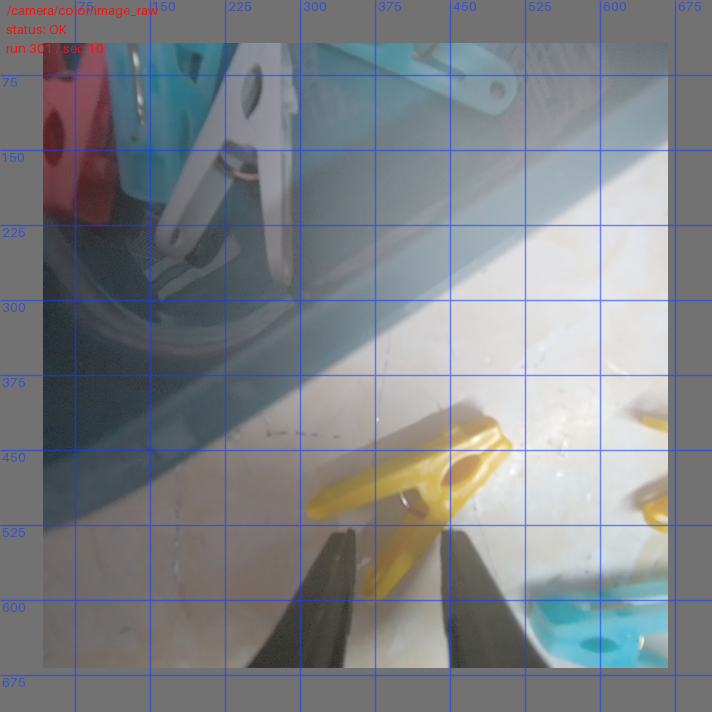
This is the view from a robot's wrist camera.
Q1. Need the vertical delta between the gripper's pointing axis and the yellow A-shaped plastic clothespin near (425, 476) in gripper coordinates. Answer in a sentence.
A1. The gripper's vertical error to the yellow A-shaped plastic clothespin near (425, 476), expressed in its own frame, is 0.018m up.

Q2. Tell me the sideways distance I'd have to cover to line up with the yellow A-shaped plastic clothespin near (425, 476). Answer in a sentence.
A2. The lateral shift required before the jaws line up with the yellow A-shaped plastic clothespin near (425, 476) is 0.008m right.

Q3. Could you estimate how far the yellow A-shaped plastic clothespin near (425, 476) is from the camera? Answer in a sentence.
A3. The yellow A-shaped plastic clothespin near (425, 476) sits 0.093m from the camera.

